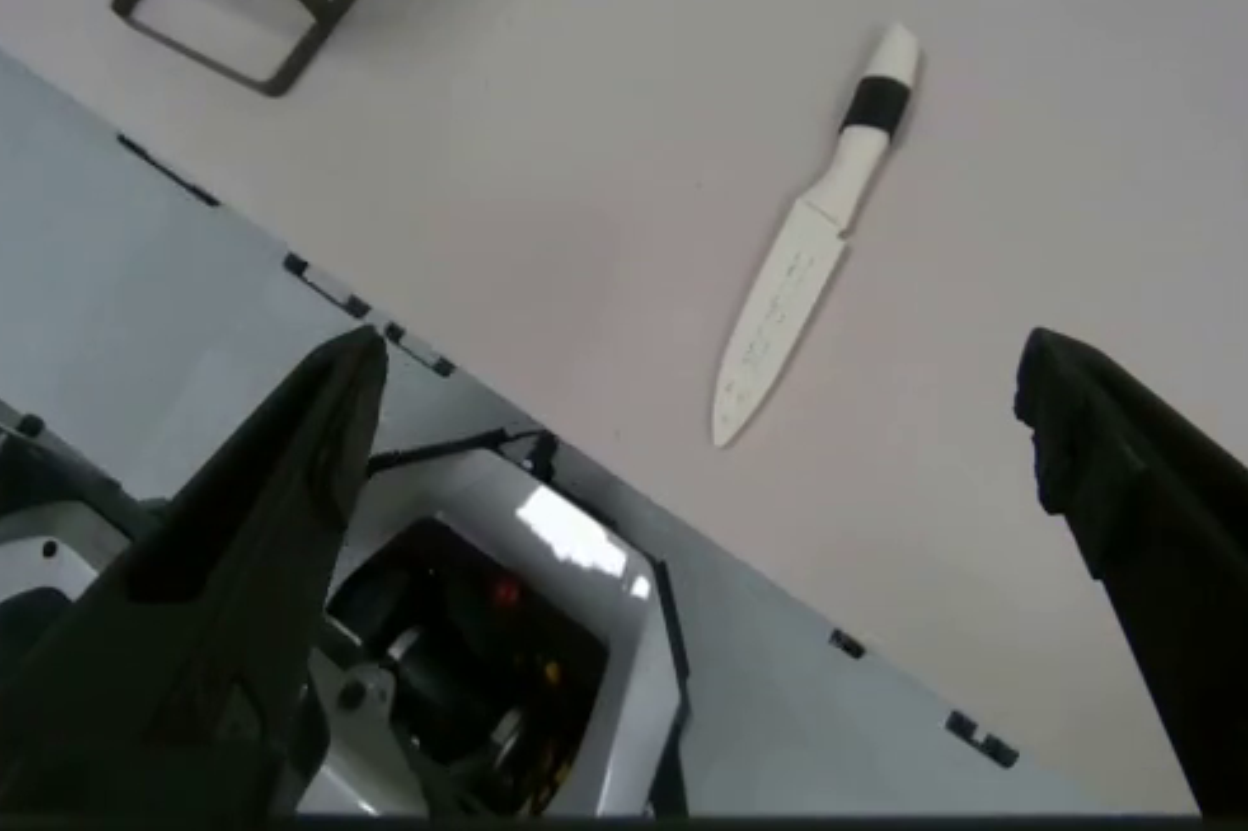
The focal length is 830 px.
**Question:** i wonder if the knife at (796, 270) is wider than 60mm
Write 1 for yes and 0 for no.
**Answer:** 0

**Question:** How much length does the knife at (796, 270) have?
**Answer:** 182mm

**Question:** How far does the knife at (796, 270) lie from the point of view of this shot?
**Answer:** 328mm

